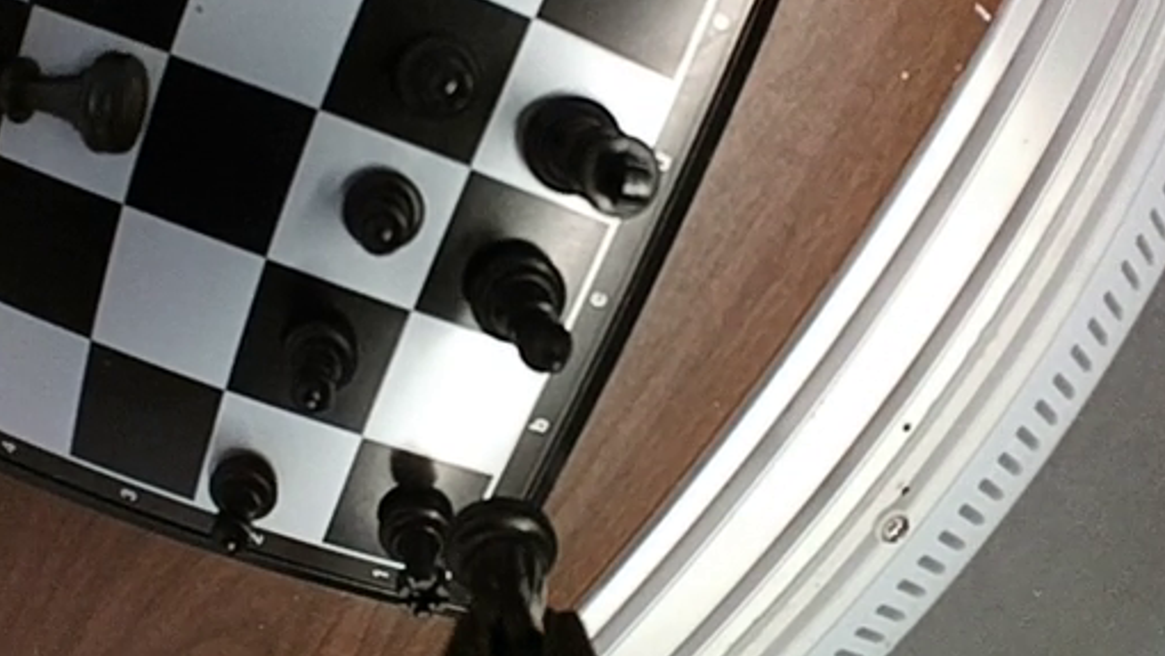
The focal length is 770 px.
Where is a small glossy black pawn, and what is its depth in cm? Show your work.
Pixel: (515, 286)
Edges: (494, 336), (557, 273)
Size in pixels = sqrt((557 - 494)^2 + (336 - 273)^2) = 89 px
Physical size: about 1.7 cm
Distance from the camera = focal length * physical size / size in pixels = 770 * 1.7 / 89 = 14.7 cm
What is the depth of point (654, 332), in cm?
18.5
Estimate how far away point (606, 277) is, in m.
0.16
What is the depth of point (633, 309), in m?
0.16
